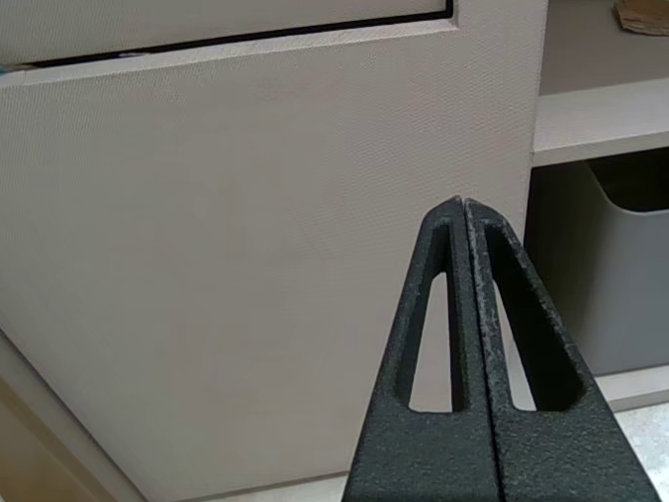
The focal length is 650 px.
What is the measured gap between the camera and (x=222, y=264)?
1.640 ft

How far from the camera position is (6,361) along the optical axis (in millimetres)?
533

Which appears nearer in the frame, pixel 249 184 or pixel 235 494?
pixel 249 184

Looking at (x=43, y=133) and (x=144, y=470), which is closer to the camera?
(x=43, y=133)

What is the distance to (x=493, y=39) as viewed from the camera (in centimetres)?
37.9

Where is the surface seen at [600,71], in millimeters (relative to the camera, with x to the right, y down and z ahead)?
(230, -156, 532)

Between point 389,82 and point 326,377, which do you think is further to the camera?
point 326,377

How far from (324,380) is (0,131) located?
356 mm

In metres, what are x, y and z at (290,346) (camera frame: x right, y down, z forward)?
(-0.039, 0.085, 0.582)

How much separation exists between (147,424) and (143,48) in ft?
1.312

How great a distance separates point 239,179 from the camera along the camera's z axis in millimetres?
441

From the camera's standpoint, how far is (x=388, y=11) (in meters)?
0.374

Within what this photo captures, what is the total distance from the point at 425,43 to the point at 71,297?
0.326 metres

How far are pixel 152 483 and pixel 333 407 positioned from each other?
0.239m

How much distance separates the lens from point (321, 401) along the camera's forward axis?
65.6 cm

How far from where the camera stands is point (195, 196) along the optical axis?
0.448 meters

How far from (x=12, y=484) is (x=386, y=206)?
1.381 feet

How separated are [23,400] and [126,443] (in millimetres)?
153

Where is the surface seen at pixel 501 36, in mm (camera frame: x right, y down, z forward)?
(100, -131, 378)

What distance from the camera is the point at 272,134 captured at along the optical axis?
416mm

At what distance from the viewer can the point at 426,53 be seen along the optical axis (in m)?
0.383
